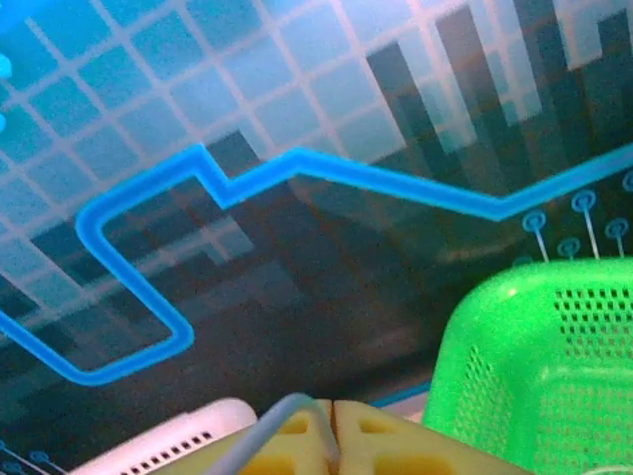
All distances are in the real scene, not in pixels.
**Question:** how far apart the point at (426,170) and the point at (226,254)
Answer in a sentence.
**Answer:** The distance separating the point at (426,170) and the point at (226,254) is roughly 15.5 centimeters.

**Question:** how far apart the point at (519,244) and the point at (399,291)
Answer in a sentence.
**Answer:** The distance separating the point at (519,244) and the point at (399,291) is roughly 9.8 centimeters.

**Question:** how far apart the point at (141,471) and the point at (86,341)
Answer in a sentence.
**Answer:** The distance separating the point at (141,471) and the point at (86,341) is roughly 12.2 centimeters.

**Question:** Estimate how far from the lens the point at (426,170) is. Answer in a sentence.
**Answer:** The range from the camera to the point at (426,170) is 35.0 centimeters.

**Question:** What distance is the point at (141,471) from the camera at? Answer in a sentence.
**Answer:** From the viewpoint of this photo, the point at (141,471) is 44.7 centimeters away.

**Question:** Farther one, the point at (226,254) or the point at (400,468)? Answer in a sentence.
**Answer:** Of the pair the point at (226,254) and the point at (400,468), the one farther out is the point at (226,254).

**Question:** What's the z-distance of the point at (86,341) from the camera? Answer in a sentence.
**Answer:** The camera sees the point at (86,341) at a depth of 43.3 centimeters.

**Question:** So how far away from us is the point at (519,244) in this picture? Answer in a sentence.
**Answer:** The camera's distance to the point at (519,244) comes out to 39.3 centimeters.

